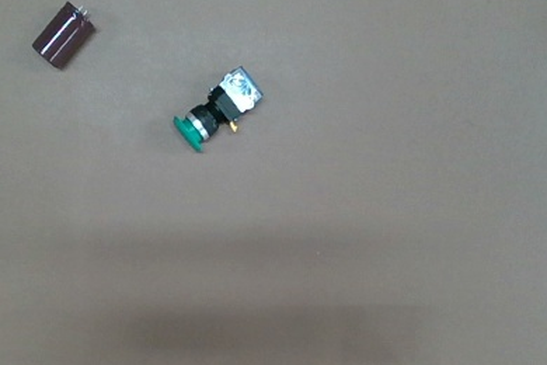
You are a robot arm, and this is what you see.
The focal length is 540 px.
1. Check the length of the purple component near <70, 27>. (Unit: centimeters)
5
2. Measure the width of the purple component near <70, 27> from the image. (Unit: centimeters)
3
